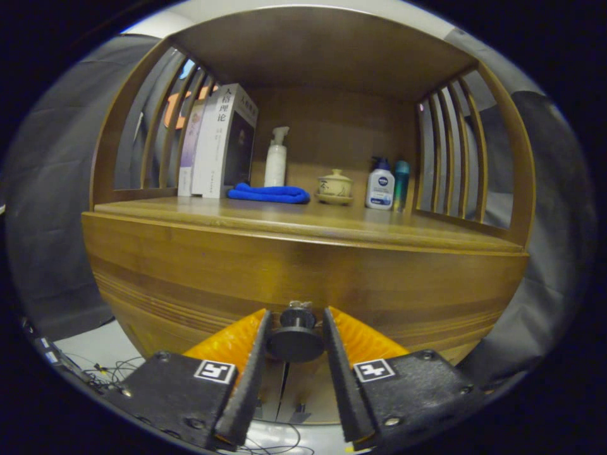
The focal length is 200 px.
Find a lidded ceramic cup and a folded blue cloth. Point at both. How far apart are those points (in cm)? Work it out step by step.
Lidded ceramic cup: pixel (335, 186), depth ~ 39.5 cm
Folded blue cloth: pixel (269, 194), depth ~ 34.0 cm
Gap across the image ~ 12.8 cm
Depth gap = 39.5 - 34.0 = 5.5 cm
Total distance = sqrt(gap across the image**2 + depth gap**2) = sqrt(12.8**2 + 5.5**2) = 13.9 cm
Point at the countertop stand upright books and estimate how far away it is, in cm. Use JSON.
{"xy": [219, 142], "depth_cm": 31.0}
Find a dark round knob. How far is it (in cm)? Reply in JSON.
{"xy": [295, 342], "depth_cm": 10.3}
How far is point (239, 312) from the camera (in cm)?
14.0
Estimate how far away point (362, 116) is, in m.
0.420
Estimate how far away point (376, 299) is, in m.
0.133
